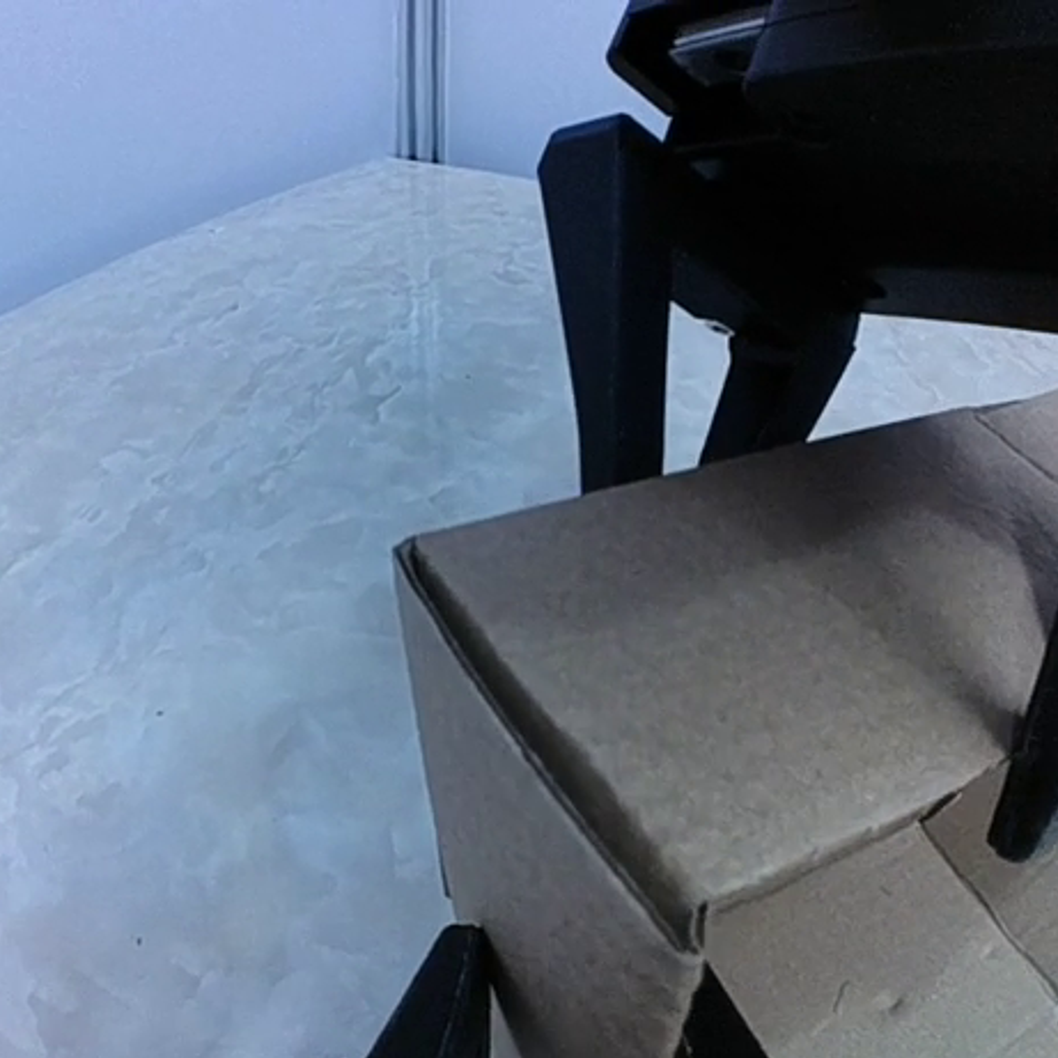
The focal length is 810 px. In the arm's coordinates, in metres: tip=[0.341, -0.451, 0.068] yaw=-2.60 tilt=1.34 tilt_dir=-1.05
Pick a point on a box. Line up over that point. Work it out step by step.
Box: at (540, 850)
Where the gripper would land: (560, 953)
Offset right in the image ≈ -0.003 m
Offset up in the image ≈ -0.002 m
Image right, in the arm's axes = (cos(yaw), sin(yaw)) = (cos(-2.60), sin(-2.60)) = (-0.857, -0.516)
Image up, in the arm's axes = (-sin(yaw), cos(yaw)) = (0.516, -0.857)
Move = offset right × image right + offset up × image up = -0.003 × (-0.857, -0.516) + (-0.002) × (0.516, -0.857) = (0.002, 0.003) m
New position = tip + move = (0.341, -0.451) + (0.002, 0.003) = (0.343, -0.448) m
Length of the move = √(0.002² + 0.003²) = 0.004 m
Lined up already (within 0.02 m)? 0.004 < 0.02, so yes
